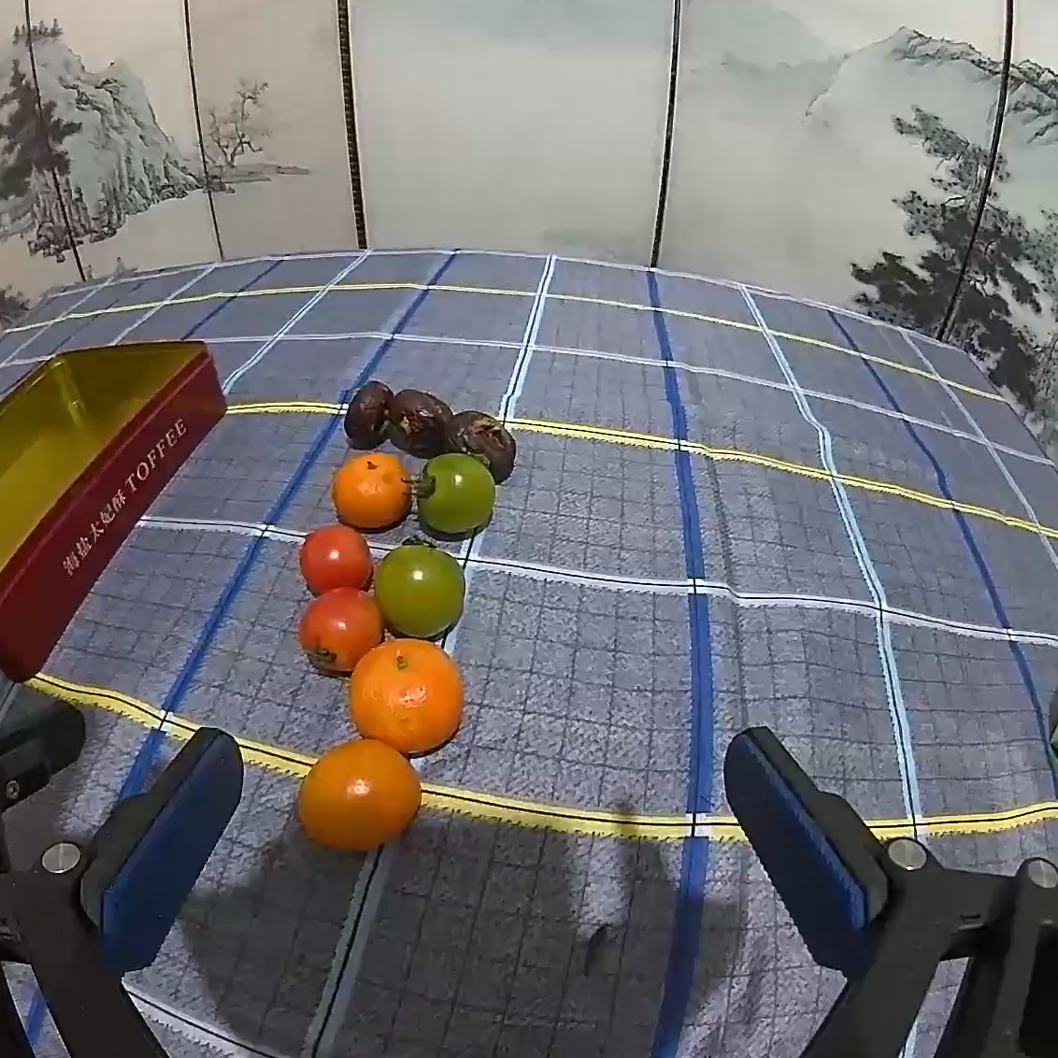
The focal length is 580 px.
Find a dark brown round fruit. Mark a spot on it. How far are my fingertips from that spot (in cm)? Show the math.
Where the fingertips would meet: pixel (486, 723), depth ~ 12.9 cm
Dark brown round fruit: pixel (417, 418), depth ~ 29.1 cm
Forward = object depth - fingertip depth = 29.1 - 12.9 = 16.2 cm
Right of the fingertips ~ -3.5 cm
Down from the fingertips ~ -11.3 cm
Total distance = sqrt(forward**2 + right**2 + down**2) = sqrt(16.2**2 + (-3.5)**2 + (-11.3)**2) = 20.1 cm
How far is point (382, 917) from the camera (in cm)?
15.9
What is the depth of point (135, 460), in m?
0.273
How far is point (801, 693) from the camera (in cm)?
20.7
